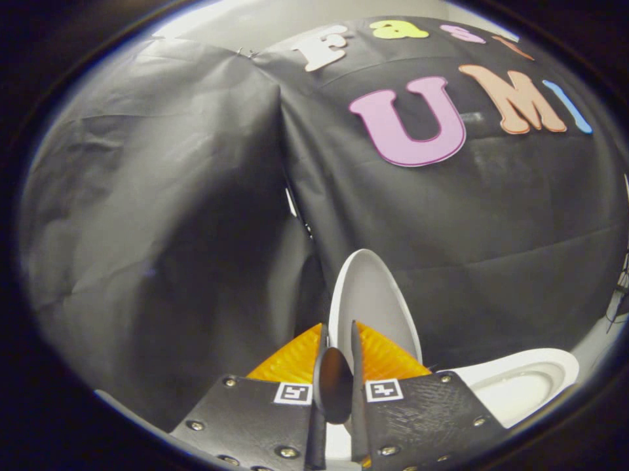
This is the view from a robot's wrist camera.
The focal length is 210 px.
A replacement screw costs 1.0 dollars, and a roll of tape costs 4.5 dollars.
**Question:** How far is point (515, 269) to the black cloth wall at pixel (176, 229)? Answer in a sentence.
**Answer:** The direct distance between point (515, 269) and the black cloth wall at pixel (176, 229) works out to 86.6 centimetres.

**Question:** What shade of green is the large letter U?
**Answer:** It's not green; it's pinkish purple.

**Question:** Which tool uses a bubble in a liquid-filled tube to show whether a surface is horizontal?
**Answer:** A spirit level

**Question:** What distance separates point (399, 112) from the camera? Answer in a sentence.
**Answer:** From where the picture was taken, point (399, 112) is about 49.6 centimetres away.

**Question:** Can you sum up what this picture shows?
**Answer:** A fisheye view of a gripper with orange fingertips in front of pale oval objects and a black cloth backdrop bearing colourful letters.

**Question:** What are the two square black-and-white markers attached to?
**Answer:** The gripper's jaws

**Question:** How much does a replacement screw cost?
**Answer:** 1.0 dollars

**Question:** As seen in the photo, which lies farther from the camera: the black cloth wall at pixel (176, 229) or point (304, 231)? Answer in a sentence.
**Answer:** Ranking the black cloth wall at pixel (176, 229) and point (304, 231) by depth, the farther comes out as point (304, 231).

